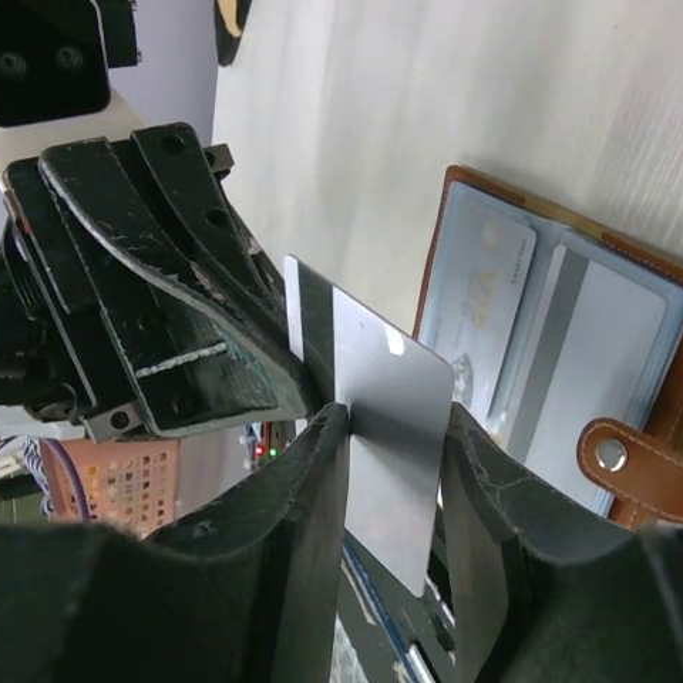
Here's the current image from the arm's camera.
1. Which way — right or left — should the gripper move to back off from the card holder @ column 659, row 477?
left
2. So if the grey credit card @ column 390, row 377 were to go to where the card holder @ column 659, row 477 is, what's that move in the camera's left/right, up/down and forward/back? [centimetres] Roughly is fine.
7 right, then 3 down, then 4 forward
